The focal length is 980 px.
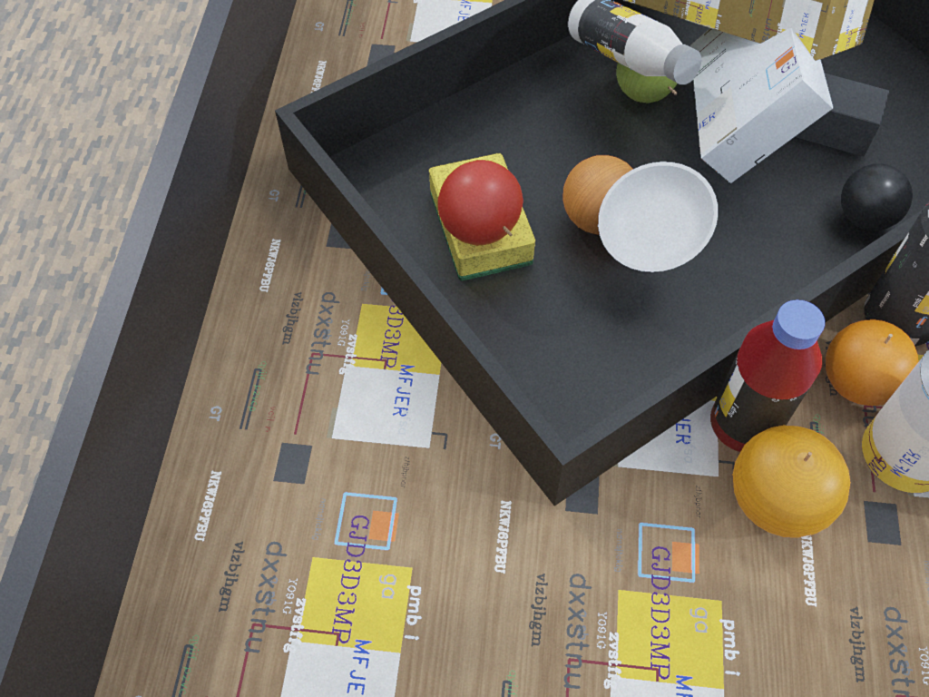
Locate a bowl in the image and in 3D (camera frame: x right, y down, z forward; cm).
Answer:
(658, 216), at (15.7, -10.7, 79.4)

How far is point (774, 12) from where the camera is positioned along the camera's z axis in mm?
818

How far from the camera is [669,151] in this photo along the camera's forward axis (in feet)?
2.97

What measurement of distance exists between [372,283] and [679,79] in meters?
0.31

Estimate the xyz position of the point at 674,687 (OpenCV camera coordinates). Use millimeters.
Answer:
(142, 230, 664)

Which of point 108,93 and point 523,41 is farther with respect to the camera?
point 108,93

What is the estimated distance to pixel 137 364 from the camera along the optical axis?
0.68 metres

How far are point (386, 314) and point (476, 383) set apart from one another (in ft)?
0.40

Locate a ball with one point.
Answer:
[876, 197]

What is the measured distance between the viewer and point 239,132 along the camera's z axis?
86.3cm

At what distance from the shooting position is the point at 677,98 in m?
0.94

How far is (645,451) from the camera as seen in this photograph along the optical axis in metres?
0.75

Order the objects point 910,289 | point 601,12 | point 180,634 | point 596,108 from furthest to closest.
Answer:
point 596,108, point 601,12, point 910,289, point 180,634

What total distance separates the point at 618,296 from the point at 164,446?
38.5 cm

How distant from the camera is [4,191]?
165.8cm

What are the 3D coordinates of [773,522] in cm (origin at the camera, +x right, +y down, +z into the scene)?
(21.4, 12.0, 67.8)

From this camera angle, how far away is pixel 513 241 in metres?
0.81

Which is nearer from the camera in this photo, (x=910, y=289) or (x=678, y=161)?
(x=910, y=289)

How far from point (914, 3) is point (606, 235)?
1.419 feet
